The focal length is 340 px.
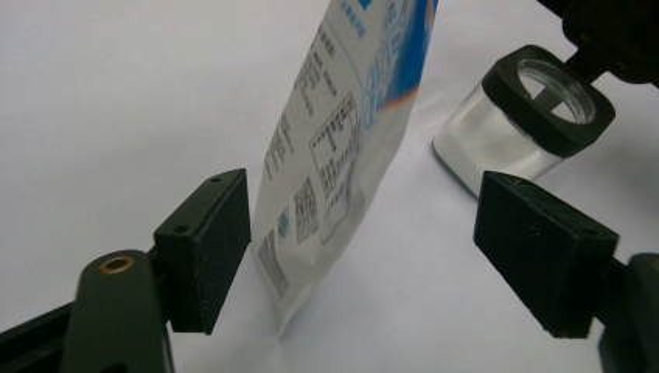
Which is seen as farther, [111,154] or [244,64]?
[244,64]

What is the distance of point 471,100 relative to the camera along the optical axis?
0.226 meters

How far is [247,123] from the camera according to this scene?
0.763 feet

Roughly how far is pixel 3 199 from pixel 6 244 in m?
0.025

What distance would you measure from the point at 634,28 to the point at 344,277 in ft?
0.788

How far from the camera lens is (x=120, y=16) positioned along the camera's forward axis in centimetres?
25.1

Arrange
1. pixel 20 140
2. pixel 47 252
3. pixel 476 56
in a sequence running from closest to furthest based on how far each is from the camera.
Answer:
pixel 47 252 → pixel 20 140 → pixel 476 56

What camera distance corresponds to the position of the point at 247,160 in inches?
8.53

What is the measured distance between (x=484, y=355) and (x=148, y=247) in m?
0.195

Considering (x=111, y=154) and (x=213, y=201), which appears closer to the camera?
(x=213, y=201)

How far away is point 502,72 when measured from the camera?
0.203 meters

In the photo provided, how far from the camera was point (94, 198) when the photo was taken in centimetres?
17.8

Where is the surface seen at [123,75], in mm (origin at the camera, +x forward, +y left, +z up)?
(224, 138, 75)

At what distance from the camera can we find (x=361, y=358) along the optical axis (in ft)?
0.570

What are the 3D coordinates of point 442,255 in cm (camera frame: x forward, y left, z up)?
(22.1, -7.4, -4.5)

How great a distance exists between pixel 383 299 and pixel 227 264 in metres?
0.130

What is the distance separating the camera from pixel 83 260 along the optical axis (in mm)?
161

